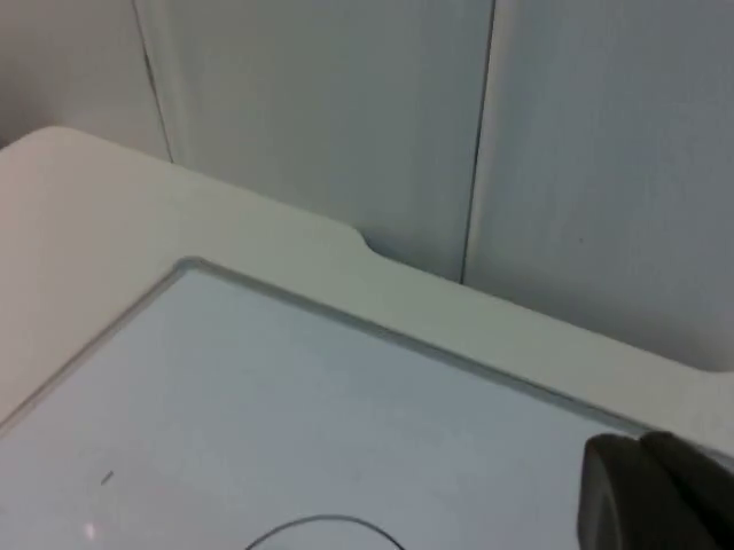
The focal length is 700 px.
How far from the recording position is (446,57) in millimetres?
573

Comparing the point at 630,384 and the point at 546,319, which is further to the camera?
the point at 546,319

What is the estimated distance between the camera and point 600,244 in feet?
2.053

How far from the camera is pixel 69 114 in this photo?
2.901 feet

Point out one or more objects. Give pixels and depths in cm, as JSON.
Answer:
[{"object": "circle", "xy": [327, 521], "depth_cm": 50.2}]

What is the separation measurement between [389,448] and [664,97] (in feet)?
1.083

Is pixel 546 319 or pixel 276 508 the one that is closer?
pixel 276 508

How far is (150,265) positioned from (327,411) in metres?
0.263

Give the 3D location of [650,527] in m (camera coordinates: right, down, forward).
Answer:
(0.035, 0.028, 0.086)

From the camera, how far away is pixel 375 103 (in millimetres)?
640

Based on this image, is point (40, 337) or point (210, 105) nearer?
point (40, 337)

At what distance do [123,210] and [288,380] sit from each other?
0.317 m

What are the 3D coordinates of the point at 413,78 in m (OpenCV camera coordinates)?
(0.041, -0.186, 0.602)

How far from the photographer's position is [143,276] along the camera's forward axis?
695 millimetres

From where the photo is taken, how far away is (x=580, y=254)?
64.5 cm

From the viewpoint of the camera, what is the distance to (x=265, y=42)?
65.5cm

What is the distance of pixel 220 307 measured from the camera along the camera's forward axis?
0.660 metres

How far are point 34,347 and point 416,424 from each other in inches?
13.69
